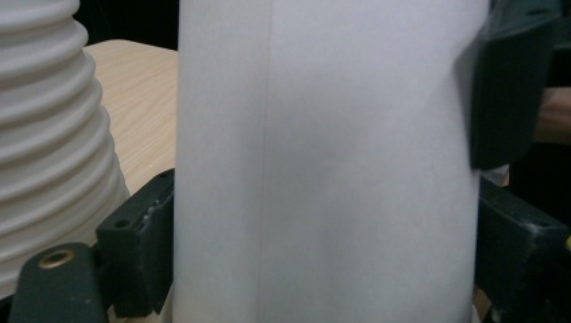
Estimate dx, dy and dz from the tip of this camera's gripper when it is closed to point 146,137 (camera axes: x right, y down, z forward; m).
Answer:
(-0.159, -0.031, 0.201)

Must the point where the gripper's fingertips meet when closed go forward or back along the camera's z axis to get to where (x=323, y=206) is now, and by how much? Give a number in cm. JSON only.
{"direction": "back", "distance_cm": 5.2}

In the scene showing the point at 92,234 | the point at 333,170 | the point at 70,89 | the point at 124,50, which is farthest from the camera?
the point at 124,50

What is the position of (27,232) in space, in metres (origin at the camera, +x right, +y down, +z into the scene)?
(-0.090, 0.025, 0.102)

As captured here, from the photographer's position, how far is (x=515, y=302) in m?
0.062

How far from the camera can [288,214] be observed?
6.2cm

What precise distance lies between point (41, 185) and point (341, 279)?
0.334ft

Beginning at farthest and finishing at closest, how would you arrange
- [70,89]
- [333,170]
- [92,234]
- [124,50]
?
[124,50]
[92,234]
[70,89]
[333,170]

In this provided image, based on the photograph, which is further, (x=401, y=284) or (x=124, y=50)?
(x=124, y=50)

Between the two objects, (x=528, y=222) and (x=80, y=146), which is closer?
(x=528, y=222)

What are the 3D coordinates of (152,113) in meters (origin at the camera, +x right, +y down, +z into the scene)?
(-0.161, -0.058, 0.356)

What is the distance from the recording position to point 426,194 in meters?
0.059

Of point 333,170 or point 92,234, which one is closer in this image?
point 333,170

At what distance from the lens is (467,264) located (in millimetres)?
65

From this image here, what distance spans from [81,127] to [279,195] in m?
0.089

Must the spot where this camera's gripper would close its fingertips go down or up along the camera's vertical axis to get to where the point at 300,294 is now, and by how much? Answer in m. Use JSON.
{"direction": "down", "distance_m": 0.022}

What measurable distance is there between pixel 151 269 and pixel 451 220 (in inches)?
2.73

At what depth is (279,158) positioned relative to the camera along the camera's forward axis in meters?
0.059

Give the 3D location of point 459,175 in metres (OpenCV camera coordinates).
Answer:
(0.037, 0.003, 0.060)

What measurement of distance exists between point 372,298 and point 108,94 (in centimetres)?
42.5

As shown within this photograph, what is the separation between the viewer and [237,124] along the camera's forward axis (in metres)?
0.060

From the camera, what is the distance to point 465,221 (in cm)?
6.3

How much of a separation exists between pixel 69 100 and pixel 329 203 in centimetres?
9.7

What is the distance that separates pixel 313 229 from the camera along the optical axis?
6.2 centimetres

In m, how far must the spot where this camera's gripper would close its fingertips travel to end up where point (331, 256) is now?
0.052

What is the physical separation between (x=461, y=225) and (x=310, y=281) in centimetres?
3.5

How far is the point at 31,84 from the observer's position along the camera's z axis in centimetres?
8.7
